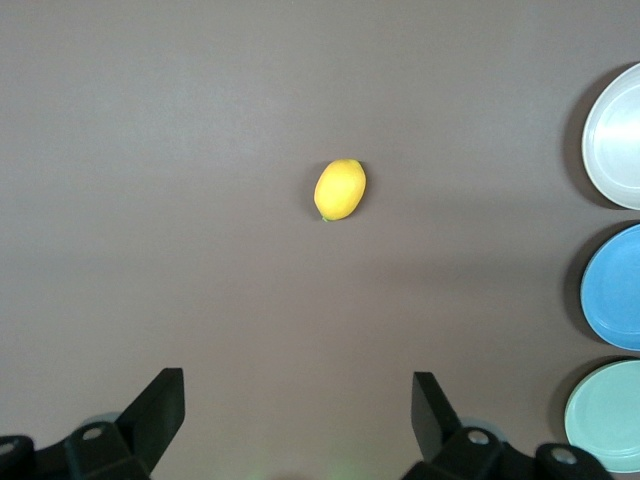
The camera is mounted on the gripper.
[request] Is the blue plate at (610, 292) closest to the left or right edge of the photo?
[reply] right
[request] Which direction, left or right, would you tug the blue plate at (610, 292) to get it nearer the middle of the image?
[reply] left
